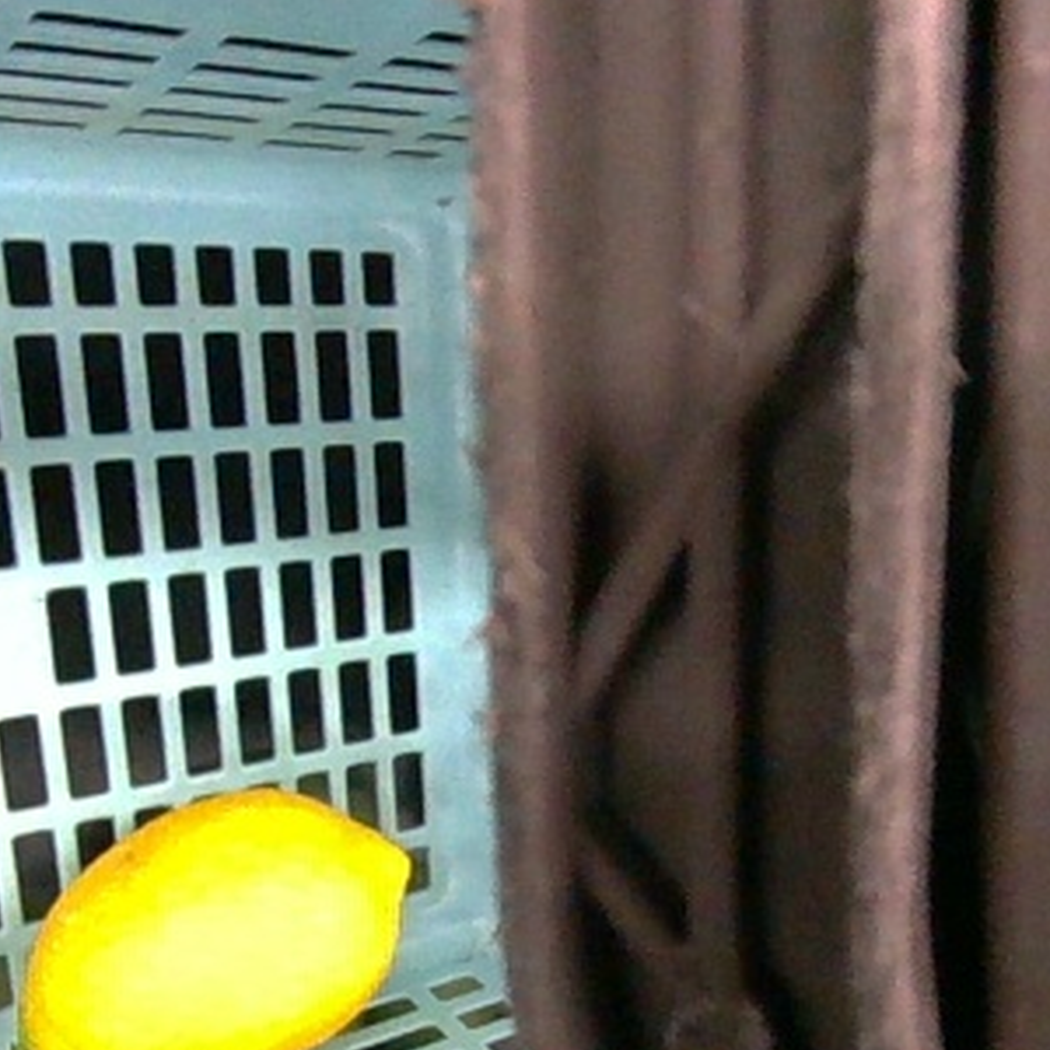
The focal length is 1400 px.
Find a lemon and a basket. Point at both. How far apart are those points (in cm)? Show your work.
Lemon: pixel (218, 939), depth ≈ 29.0 cm
Basket: pixel (15, 397), depth ≈ 29.2 cm
Gap in the image plane ≈ 12.2 cm
Depth gap = 29.2 - 29.0 = 0.2 cm
Distance = √(gap in the image plane² + depth gap²) = √(12.2² + 0.2²) = 12.2 cm
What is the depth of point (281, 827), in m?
0.305
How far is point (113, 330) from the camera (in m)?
0.301
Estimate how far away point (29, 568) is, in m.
0.299
